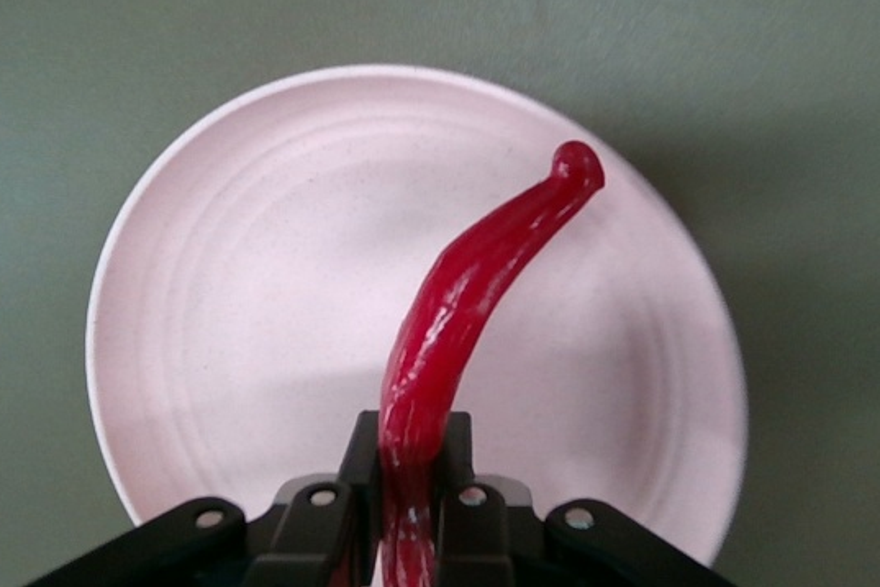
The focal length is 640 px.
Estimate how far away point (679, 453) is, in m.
0.178
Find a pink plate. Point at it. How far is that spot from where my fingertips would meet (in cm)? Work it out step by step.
Where the fingertips would meet: pixel (412, 450), depth ≈ 16.4 cm
Pink plate: pixel (271, 251), depth ≈ 19.8 cm
Ahead = object depth - fingertip depth = 19.8 - 16.4 = 3.4 cm
Right of the fingertips ≈ -4.6 cm
Down from the fingertips ≈ -4.9 cm
Straight-line distance = sqrt(ahead^2 + right^2 + down^2) = sqrt(3.4^2 + (-4.6)^2 + (-4.9)^2) = 7.5 cm
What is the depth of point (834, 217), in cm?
17.3
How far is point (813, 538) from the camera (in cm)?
18.9
